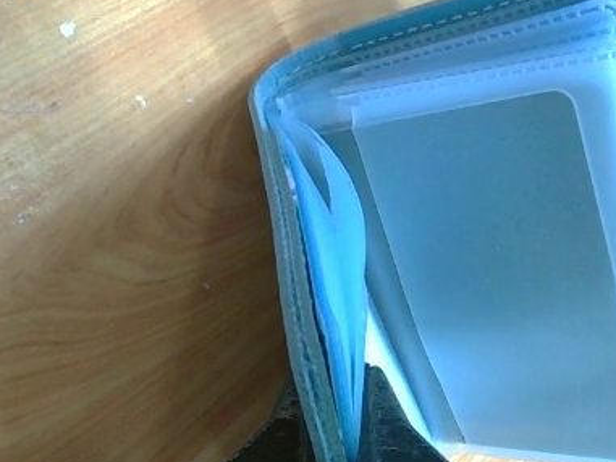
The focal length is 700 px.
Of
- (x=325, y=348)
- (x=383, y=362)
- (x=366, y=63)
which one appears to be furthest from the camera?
(x=383, y=362)

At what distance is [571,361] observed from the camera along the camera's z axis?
129 millimetres

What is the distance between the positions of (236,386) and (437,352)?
4.2 centimetres

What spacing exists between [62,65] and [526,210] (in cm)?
7.9

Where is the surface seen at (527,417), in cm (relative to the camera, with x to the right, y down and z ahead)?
(4.6, 3.9, 14.1)

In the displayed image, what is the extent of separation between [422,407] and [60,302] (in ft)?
0.260

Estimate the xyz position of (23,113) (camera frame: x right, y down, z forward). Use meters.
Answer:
(-0.044, -0.018, 0.113)

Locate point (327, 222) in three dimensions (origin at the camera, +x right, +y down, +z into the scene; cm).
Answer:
(0.3, -0.1, 11.6)

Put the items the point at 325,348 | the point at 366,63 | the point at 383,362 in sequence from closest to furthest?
the point at 325,348 → the point at 366,63 → the point at 383,362

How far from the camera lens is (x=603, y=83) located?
0.101 metres

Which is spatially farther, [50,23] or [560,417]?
[560,417]

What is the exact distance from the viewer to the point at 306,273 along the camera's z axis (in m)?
0.108

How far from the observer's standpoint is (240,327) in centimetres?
14.1

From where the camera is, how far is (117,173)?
12.3cm

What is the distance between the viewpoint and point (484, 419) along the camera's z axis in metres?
0.146

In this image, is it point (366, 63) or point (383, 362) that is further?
point (383, 362)

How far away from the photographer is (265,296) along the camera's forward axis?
14.5 cm

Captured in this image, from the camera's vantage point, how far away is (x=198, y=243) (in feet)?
0.439

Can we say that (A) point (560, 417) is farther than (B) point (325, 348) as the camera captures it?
Yes

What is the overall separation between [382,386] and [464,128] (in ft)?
0.157

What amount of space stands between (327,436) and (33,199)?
0.060 meters

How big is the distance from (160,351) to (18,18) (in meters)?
0.060

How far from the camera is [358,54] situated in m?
0.127
